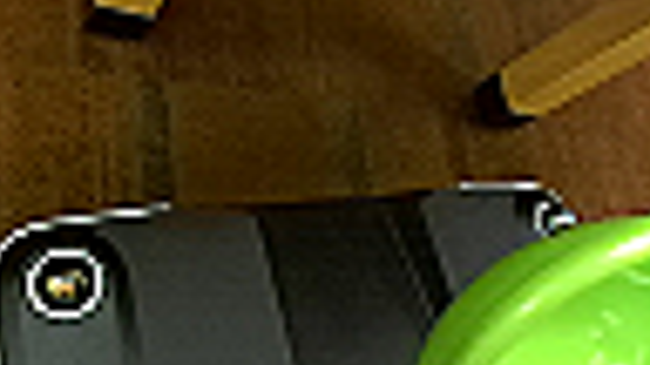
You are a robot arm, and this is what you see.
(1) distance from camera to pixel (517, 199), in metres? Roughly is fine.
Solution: 0.73 m.
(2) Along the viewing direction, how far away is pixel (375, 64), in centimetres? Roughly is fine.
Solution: 108 cm.
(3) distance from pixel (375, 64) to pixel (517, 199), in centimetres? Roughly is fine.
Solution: 44 cm.
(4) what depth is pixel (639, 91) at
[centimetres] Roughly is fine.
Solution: 149 cm.
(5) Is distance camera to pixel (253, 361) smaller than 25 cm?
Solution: No.
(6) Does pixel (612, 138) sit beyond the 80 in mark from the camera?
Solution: No.
